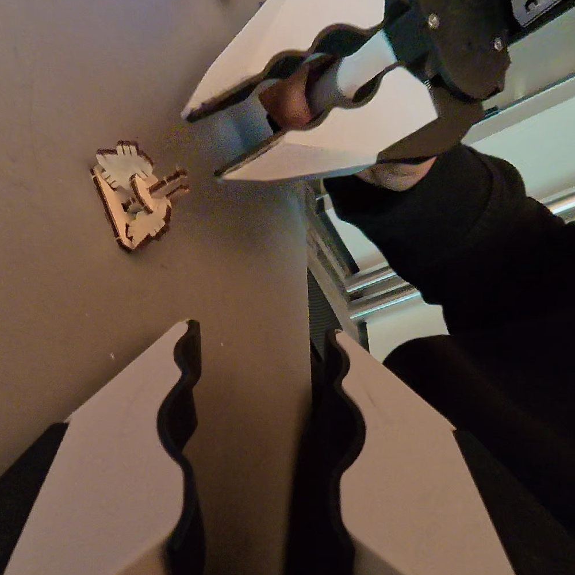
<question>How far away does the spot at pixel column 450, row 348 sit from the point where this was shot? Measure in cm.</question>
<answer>About 30 centimeters.</answer>
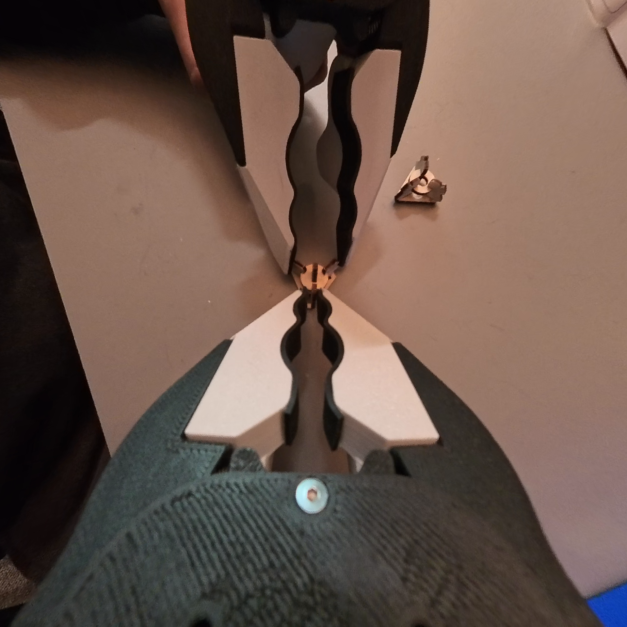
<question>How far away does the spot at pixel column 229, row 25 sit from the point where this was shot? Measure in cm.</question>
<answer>About 9 centimeters.</answer>
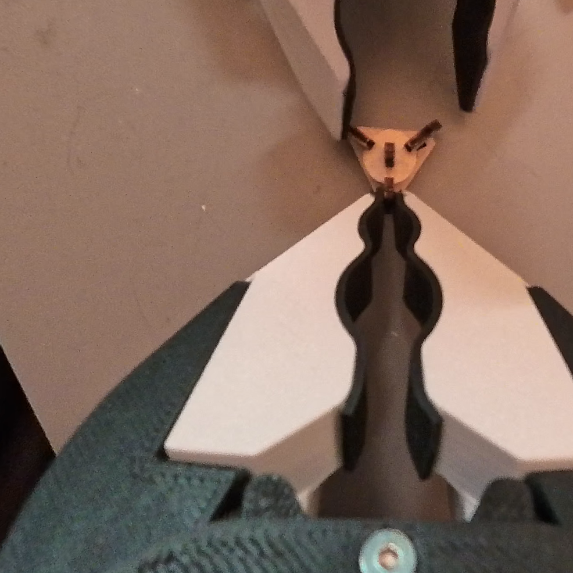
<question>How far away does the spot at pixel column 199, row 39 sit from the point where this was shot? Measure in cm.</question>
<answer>About 17 centimeters.</answer>
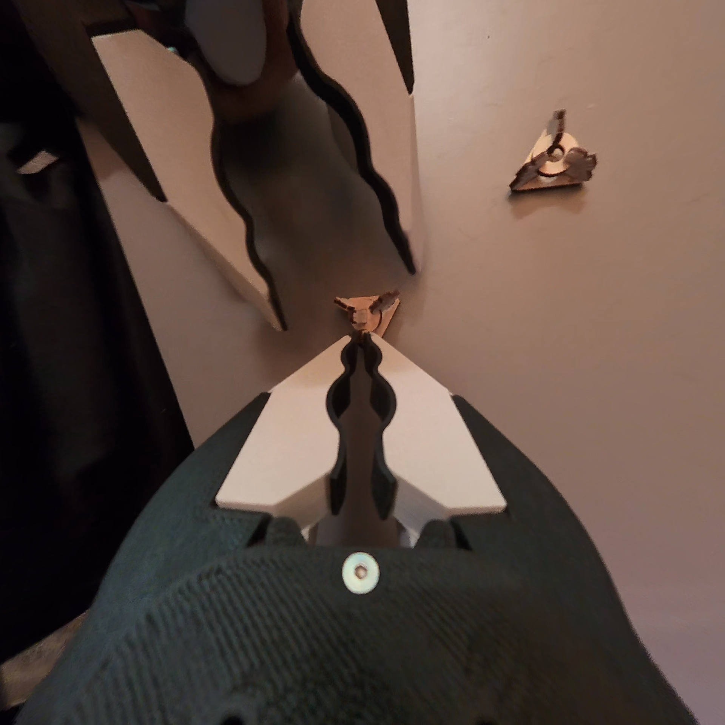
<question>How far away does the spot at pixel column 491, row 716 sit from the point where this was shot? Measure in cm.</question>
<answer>About 4 centimeters.</answer>
